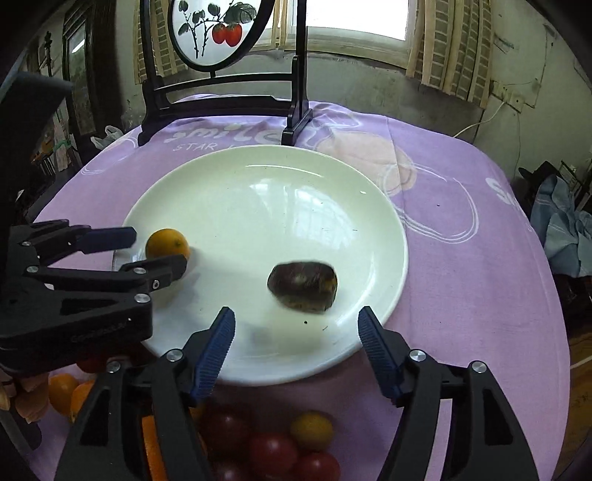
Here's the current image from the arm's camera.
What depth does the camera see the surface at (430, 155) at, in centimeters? 31
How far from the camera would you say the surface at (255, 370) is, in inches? 5
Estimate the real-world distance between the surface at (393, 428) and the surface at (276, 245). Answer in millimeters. 173
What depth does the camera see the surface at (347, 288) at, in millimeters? 172
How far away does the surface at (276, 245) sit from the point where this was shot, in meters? 0.20
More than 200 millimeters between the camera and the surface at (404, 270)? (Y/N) N
